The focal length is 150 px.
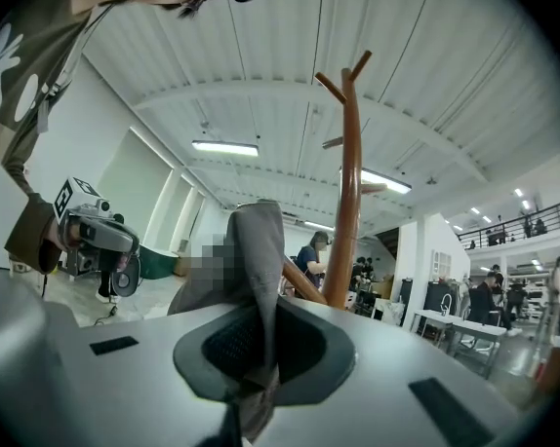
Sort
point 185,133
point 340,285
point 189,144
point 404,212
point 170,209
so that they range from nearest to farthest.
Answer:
point 340,285 → point 185,133 → point 189,144 → point 404,212 → point 170,209

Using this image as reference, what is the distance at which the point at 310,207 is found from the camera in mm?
4478

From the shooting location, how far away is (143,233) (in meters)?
2.748

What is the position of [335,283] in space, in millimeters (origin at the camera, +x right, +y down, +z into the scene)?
(71, 76, 176)

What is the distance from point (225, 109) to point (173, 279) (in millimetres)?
3628

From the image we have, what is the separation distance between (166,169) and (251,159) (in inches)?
87.11

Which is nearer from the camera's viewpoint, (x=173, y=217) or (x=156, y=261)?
(x=156, y=261)

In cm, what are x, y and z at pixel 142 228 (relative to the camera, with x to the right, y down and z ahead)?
(-324.9, 12.3, 268.6)

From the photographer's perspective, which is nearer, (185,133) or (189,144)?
(185,133)

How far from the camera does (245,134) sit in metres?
2.167

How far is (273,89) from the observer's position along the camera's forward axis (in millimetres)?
1190

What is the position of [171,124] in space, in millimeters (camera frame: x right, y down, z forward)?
(-2010, -1888, 2028)

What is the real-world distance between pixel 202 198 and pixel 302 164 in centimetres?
369.0

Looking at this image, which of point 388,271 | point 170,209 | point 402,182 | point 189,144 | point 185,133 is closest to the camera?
point 402,182

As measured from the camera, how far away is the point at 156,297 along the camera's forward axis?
177.6 cm

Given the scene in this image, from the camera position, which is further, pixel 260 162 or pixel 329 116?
pixel 260 162

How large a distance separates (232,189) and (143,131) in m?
2.924

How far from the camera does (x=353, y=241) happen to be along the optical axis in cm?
18.6

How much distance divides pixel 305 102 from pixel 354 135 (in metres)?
1.753

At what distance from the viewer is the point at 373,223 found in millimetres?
4122

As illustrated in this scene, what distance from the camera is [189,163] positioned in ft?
10.467

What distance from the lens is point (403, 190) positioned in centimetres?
193.6

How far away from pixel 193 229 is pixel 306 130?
4.352 m
